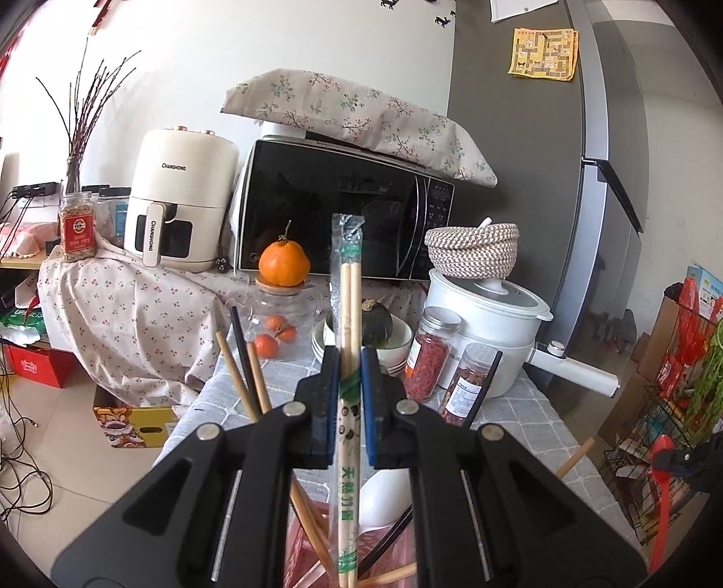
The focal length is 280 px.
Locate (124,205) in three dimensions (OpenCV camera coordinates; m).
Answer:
(-0.512, -0.182, 0.462)

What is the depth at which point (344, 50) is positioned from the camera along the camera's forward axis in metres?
0.662

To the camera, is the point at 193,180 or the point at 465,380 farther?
the point at 193,180

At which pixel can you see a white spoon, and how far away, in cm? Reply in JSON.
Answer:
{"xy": [384, 498], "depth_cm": 12.9}

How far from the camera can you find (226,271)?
0.555m

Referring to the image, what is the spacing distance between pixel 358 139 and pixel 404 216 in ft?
0.633

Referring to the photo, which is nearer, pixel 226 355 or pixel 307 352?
pixel 226 355

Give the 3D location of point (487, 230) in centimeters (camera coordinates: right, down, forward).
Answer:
(21.3, -8.3, 38.4)

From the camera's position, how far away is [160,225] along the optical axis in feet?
1.316

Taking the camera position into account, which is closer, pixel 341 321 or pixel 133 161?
pixel 341 321

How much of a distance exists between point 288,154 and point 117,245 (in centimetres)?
44.3

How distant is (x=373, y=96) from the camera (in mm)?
443

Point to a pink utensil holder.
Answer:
(301, 550)

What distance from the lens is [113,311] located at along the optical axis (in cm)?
40.1

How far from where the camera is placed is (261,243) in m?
0.487

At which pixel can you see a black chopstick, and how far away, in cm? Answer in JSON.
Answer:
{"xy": [241, 348], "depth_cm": 12.7}

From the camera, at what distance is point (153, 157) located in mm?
403

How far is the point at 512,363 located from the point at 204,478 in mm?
461

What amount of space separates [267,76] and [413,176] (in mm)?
355

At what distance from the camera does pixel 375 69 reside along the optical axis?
718 millimetres
